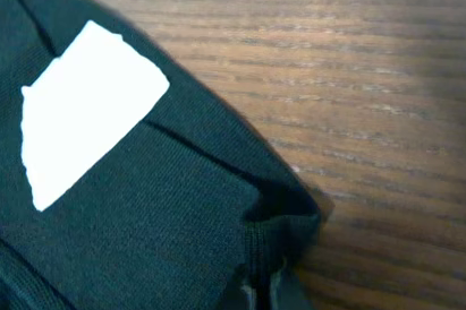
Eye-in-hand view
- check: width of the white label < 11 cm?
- Yes
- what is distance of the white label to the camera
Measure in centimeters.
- Around 13.1 cm
